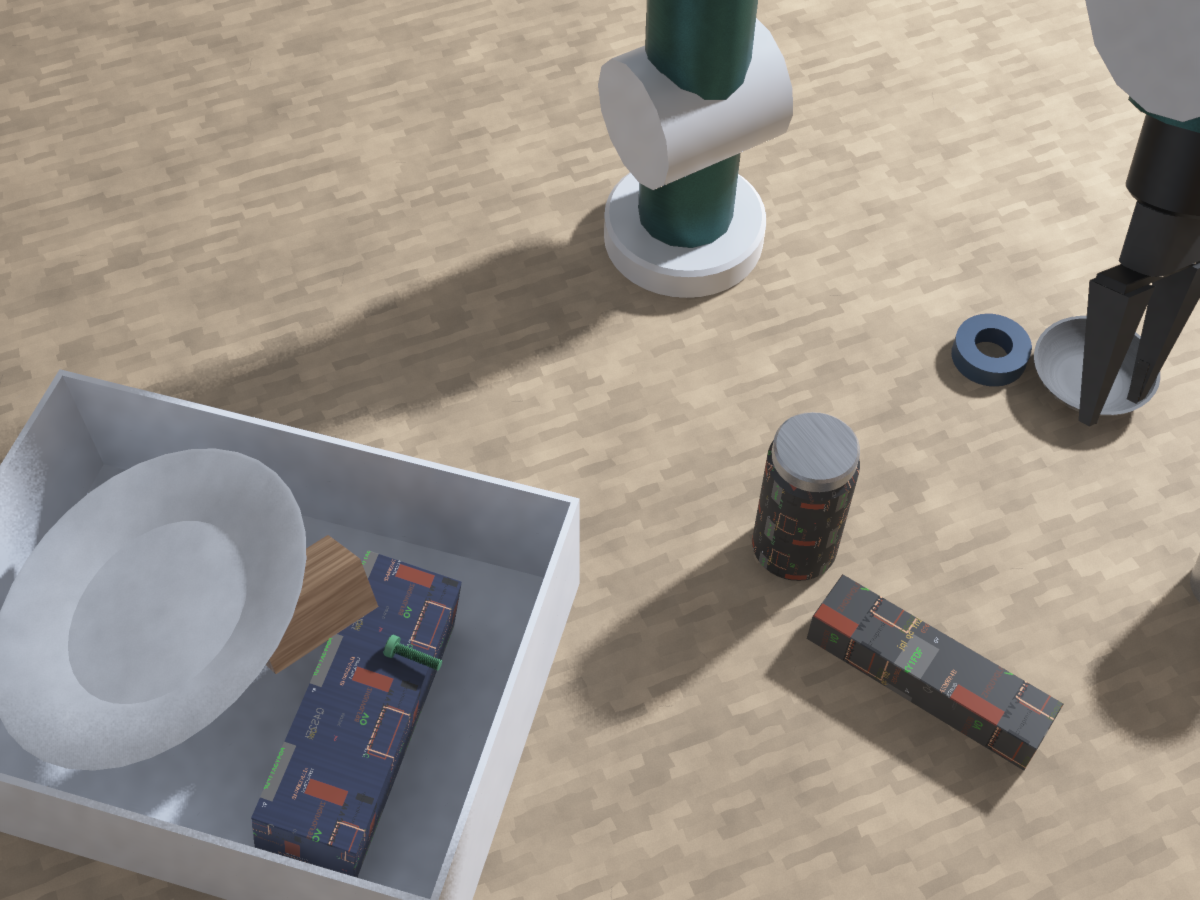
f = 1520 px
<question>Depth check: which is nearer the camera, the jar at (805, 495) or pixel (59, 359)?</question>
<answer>The jar at (805, 495)</answer>
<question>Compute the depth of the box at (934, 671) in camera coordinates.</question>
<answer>Approx. 107.9 cm</answer>
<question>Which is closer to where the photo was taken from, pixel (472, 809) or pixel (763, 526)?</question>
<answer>Pixel (472, 809)</answer>
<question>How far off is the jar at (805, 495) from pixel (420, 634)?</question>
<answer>Approx. 28.5 cm</answer>
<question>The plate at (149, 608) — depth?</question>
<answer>Approx. 103.4 cm</answer>
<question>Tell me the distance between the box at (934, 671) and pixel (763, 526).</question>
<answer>Approx. 16.1 cm</answer>
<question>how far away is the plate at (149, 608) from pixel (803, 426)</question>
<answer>Approx. 47.0 cm</answer>
